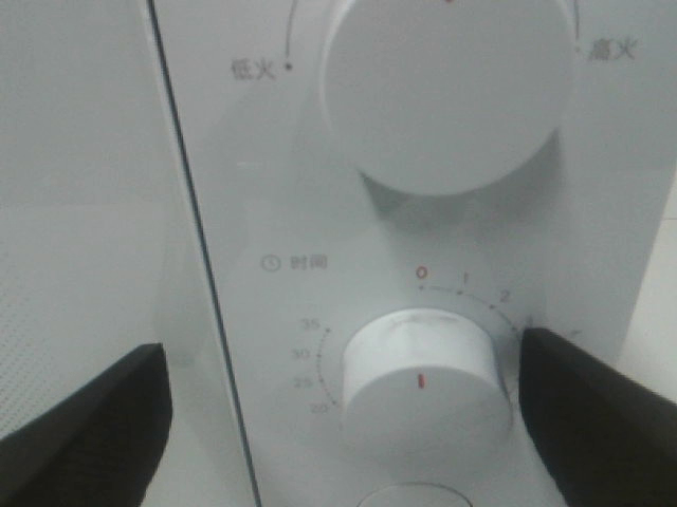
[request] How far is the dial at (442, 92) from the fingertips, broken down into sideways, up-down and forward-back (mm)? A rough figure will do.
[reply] 14 right; 64 up; 22 back
